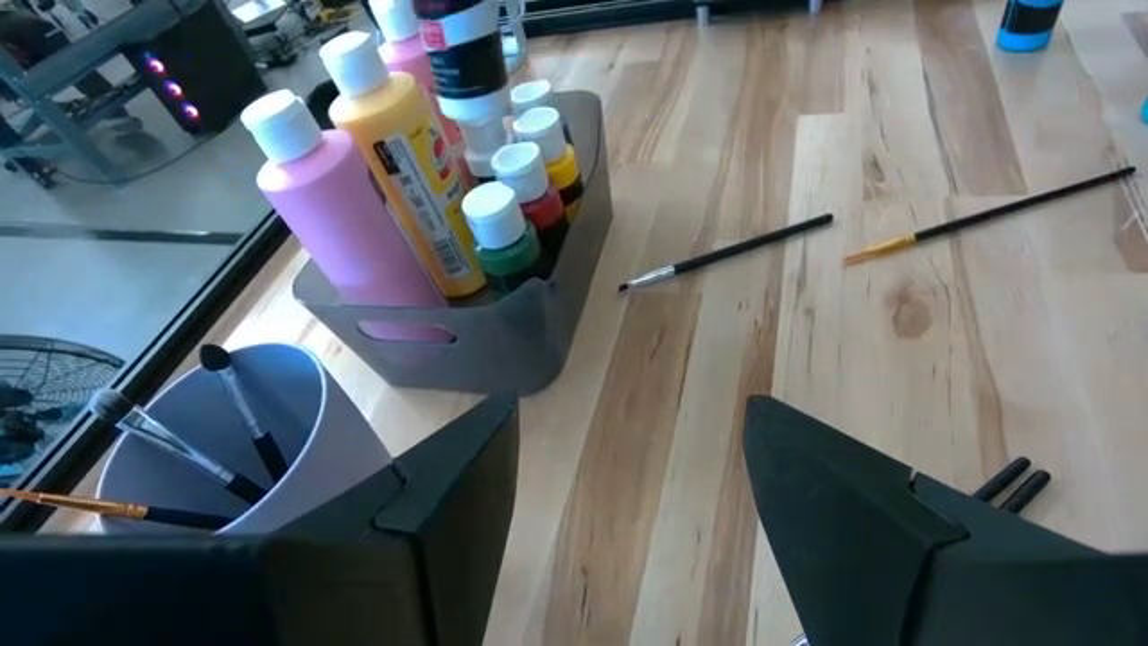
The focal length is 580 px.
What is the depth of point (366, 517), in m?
0.062
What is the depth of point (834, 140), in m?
0.415
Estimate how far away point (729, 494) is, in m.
0.263
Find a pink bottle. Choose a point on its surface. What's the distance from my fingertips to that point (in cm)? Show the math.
Where the fingertips would meet: at (631, 429), depth ≈ 11.0 cm
Pink bottle: at (313, 178), depth ≈ 26.2 cm
Forward = object depth - fingertip depth = 26.2 - 11.0 = 15.2 cm
Right of the fingertips ≈ -13.0 cm
Down from the fingertips ≈ -8.7 cm
Total distance = √(forward² + right² + down²) = √(15.2² + (-13.0)² + (-8.7)²) = 21.8 cm
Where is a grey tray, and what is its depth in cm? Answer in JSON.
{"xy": [504, 356], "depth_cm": 29.8}
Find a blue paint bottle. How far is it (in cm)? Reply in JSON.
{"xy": [1014, 33], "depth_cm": 42.7}
